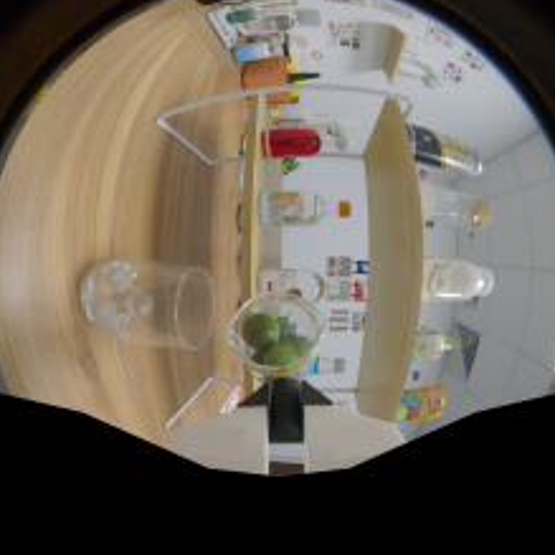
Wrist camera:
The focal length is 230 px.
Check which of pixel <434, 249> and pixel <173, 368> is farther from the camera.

pixel <434, 249>

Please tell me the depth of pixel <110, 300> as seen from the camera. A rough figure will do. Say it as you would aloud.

thirteen centimetres

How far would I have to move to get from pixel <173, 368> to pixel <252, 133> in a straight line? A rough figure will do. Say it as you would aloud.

thirty-six centimetres

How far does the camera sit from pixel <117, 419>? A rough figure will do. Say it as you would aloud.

seventeen centimetres

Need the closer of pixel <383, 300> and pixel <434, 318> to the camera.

pixel <383, 300>

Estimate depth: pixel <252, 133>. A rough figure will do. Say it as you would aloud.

twenty centimetres

